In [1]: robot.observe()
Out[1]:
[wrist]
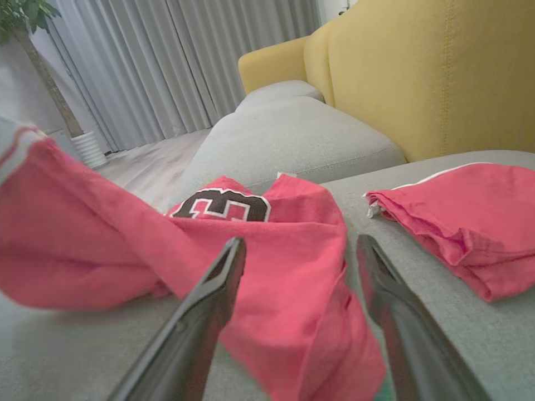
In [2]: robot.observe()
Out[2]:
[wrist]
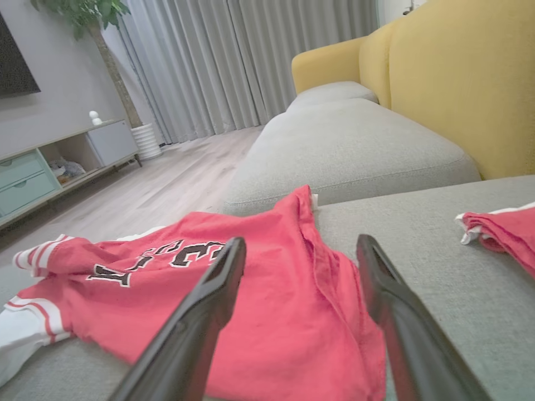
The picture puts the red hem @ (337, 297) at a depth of 18.9 centimetres.
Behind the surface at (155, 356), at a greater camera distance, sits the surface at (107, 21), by 270.5 centimetres.
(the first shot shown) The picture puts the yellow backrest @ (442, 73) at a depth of 45.7 centimetres.
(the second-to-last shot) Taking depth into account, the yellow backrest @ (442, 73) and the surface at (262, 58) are 244.7 centimetres apart.
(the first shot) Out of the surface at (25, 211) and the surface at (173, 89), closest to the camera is the surface at (25, 211).
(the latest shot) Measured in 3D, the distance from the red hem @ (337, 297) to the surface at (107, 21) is 345.9 centimetres.
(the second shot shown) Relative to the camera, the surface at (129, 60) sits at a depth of 371.1 centimetres.
